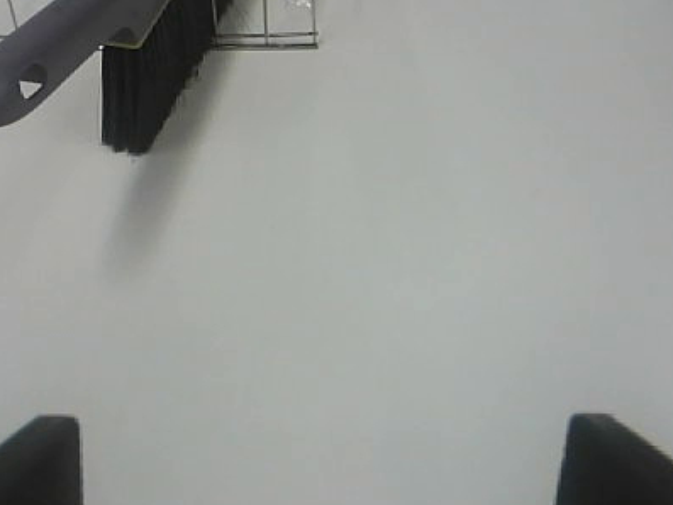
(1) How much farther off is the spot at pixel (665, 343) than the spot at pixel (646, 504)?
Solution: 346 mm
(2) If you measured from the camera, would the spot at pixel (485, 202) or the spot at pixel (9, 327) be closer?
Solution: The spot at pixel (9, 327)
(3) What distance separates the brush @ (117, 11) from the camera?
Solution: 464 mm
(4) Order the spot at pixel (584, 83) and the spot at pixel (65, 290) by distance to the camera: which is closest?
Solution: The spot at pixel (65, 290)
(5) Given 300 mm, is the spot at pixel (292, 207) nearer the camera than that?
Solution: Nope
